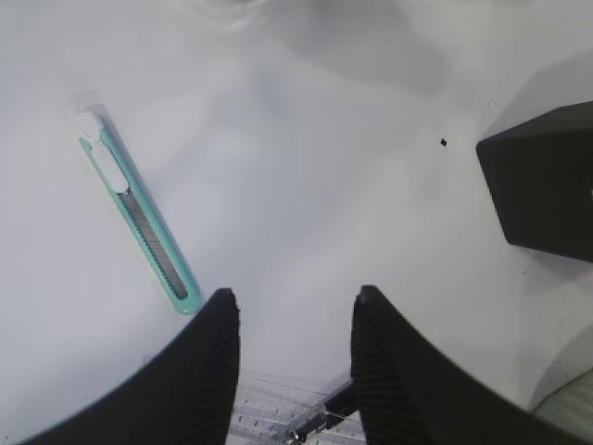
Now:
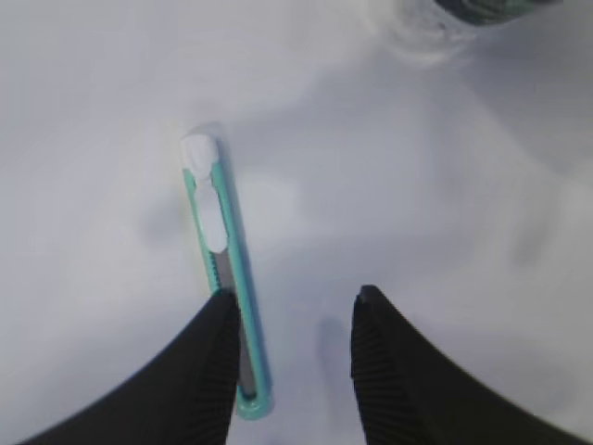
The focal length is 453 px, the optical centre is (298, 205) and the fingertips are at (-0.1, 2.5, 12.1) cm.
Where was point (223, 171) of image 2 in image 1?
[110, 134]
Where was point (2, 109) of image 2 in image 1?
out of view
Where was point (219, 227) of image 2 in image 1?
[118, 174]
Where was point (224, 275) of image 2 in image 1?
[133, 208]
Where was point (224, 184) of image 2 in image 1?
[114, 143]
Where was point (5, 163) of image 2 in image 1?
out of view
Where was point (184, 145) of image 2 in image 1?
[74, 121]
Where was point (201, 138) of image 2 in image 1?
[86, 114]
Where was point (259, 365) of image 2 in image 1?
[183, 270]
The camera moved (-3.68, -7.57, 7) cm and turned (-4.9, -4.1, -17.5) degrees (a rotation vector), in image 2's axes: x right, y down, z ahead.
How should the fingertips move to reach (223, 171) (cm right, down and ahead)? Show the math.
In image 1: (110, 134)
Lens distortion: small
Without the rotation = (110, 134) rotated by (4.9, 4.1, 17.5) degrees = (178, 48)
Shift in y = 48 − 171 = -123 px
Pixels from centre = 48 − 205 = -157 px
Depth = (focal length × move down − pixels from centre × move ahead) ÷ shift = (453 × (-7.57) − (-157) × 7) ÷ (-123) = (-3429.21 − (-1099)) ÷ (-123) = -2330.21 ÷ (-123) = 18.9 cm
Right of the camera = (x − centre x) × depth ÷ focal length = (223 − 298) × 18.9 ÷ 453 = -3.1 cm
Down from the camera = (y − centre y) × depth ÷ focal length = (171 − 205) × 18.9 ÷ 453 = -1.4 cm
Offset = (right, down, depth) − fingertips = (-3.1, -1.4, 18.9) − (-0.1, 2.5, 12.1) = (-3.0, -3.9, 6.8) cm
Between the fingers? no
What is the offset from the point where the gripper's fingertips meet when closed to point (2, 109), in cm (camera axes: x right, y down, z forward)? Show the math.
In image 1: out of view, so can't triangulate
Depth ≈ 18.8 cm
Right of the camera = (x − centre x) × depth ÷ focal length = (2 − 298) × 18.8 ÷ 453 = -12.3 cm
Down from the camera = (y − centre y) × depth ÷ focal length = (109 − 205) × 18.8 ÷ 453 = -4.0 cm
Offset = (right, down, depth) − fingertips = (-12.3, -4.0, 18.8) − (-0.1, 2.5, 12.1) = (-12.2, -6.5, 6.7) cm
Between the fingers? no
